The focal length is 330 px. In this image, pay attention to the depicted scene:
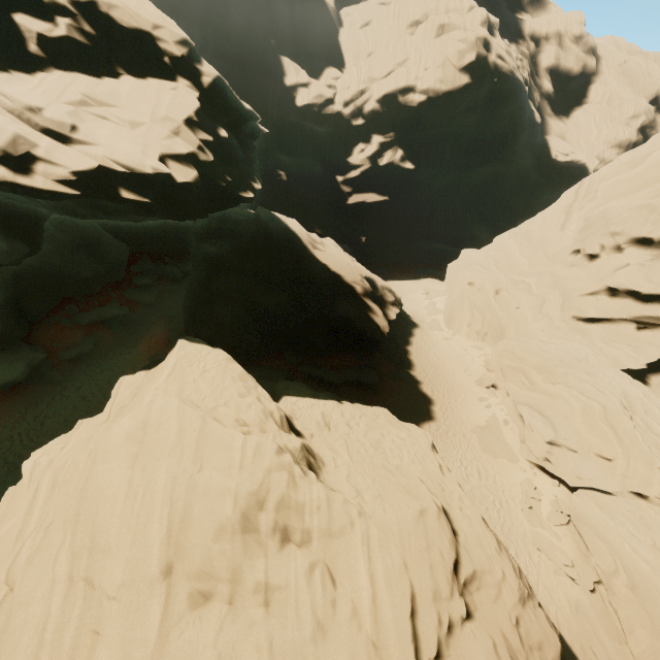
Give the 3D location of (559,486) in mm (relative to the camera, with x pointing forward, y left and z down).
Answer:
(19703, -13700, 9328)

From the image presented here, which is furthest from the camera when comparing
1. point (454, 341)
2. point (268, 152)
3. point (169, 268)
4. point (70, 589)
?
point (268, 152)

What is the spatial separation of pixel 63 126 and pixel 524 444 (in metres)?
28.8

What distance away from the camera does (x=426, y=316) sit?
133 feet

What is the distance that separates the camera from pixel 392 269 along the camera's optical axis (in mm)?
62625

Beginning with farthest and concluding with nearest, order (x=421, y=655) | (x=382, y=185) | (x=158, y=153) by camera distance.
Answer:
(x=382, y=185)
(x=158, y=153)
(x=421, y=655)

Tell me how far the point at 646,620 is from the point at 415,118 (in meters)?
59.0

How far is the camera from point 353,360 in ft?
89.7

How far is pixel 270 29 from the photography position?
1999 inches

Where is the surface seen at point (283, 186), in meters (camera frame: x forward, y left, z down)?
(49.50, 7.04, -21.58)

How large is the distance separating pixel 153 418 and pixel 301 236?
22153mm

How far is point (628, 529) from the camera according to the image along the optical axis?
16.7m

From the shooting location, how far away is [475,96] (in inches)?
2078

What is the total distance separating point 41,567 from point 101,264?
88.7 feet

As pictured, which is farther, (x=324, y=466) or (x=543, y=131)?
(x=543, y=131)

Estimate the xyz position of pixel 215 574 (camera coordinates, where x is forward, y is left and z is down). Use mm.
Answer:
(7465, 2601, 5540)

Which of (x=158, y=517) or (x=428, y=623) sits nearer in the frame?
(x=158, y=517)

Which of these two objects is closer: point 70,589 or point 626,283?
point 70,589

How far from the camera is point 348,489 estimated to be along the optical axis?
10.7 meters

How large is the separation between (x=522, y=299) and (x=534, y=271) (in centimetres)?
348

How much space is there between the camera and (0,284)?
1959cm

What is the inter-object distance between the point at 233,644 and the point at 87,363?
74.4ft

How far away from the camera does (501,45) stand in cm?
5275
